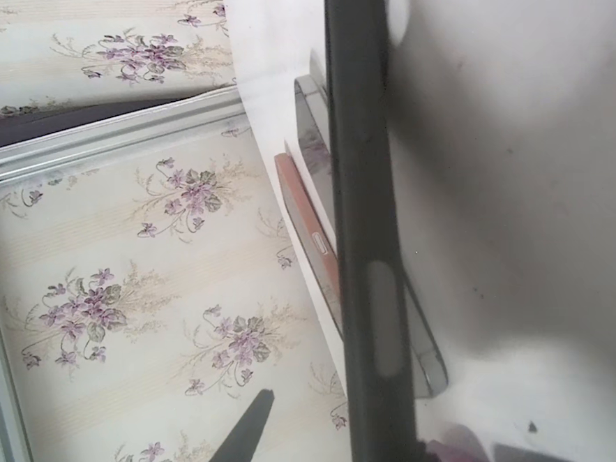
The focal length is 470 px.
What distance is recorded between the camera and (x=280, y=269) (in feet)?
2.40

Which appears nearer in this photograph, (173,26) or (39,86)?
(173,26)

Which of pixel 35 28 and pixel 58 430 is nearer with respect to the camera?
pixel 35 28

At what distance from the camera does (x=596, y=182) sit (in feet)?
0.23

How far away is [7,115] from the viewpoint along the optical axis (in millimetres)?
735

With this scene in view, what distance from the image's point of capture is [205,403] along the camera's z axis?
27.35 inches

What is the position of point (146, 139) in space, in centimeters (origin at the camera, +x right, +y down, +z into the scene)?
(-22.6, -12.8, 73.9)

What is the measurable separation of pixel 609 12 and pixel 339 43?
0.06 meters

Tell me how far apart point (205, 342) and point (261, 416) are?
20.21 inches

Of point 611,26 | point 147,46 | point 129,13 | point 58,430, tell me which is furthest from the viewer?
point 58,430

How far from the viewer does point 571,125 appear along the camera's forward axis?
0.07 metres

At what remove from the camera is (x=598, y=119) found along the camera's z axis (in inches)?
2.62

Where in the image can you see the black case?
[361,157]

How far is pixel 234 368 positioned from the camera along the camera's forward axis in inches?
27.73

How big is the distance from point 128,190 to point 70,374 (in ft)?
0.79

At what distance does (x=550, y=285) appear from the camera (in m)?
0.09

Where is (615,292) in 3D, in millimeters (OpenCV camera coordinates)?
(55, 10, 75)

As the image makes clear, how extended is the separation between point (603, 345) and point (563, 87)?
0.155ft
